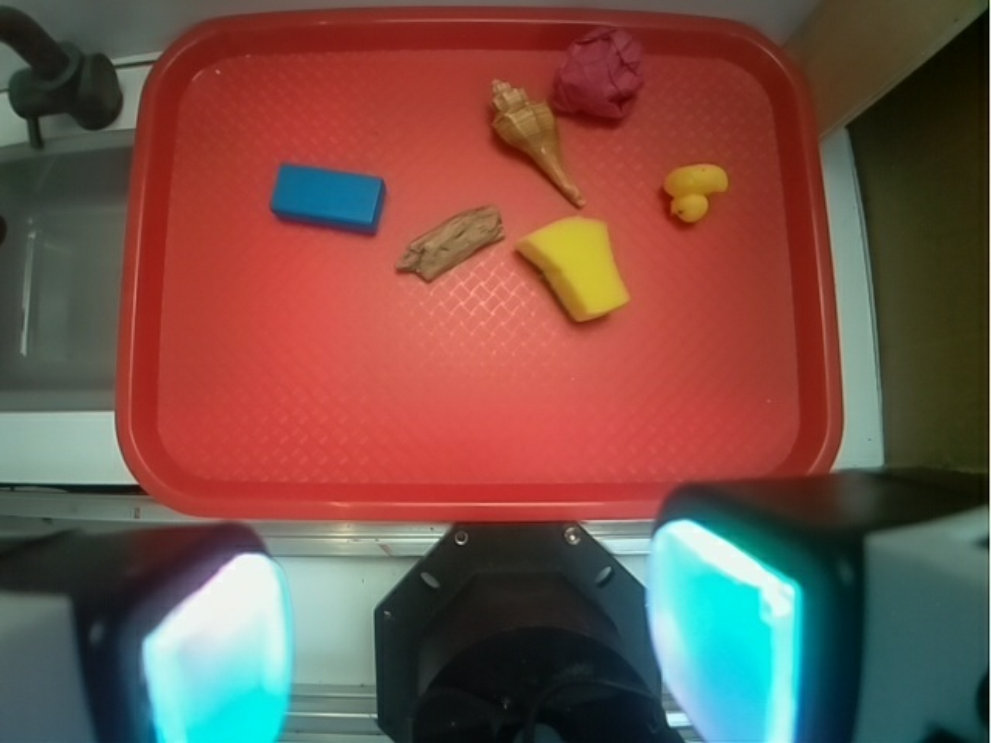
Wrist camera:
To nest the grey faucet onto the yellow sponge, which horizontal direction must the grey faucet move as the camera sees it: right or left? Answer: right
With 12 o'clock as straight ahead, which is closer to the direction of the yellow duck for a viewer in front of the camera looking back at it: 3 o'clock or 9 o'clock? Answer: 9 o'clock
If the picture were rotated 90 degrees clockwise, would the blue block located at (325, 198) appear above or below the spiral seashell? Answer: above
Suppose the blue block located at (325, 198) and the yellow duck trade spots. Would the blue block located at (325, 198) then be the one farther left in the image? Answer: no
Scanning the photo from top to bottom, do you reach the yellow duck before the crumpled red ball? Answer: no
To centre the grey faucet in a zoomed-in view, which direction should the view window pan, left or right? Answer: left
